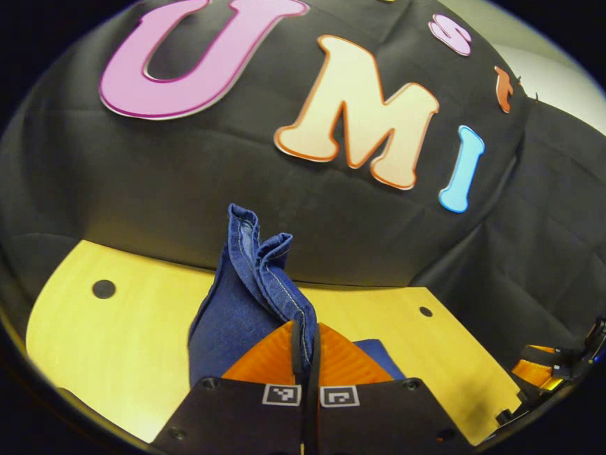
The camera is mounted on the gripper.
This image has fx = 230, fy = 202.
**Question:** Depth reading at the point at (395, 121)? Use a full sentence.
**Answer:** The distance from the camera to the point at (395, 121) is 36.7cm.

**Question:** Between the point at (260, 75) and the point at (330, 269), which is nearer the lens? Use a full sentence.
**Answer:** In this photo, of the point at (330, 269) and the point at (260, 75), the one closer to the camera is the point at (260, 75).

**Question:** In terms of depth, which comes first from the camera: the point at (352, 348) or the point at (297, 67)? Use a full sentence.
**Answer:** Of the point at (352, 348) and the point at (297, 67), the shallower in depth is the point at (352, 348).

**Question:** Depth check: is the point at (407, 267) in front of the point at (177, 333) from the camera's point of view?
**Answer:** No.

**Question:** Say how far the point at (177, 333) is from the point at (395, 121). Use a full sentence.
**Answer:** From the point at (177, 333) to the point at (395, 121) it is 59.9cm.

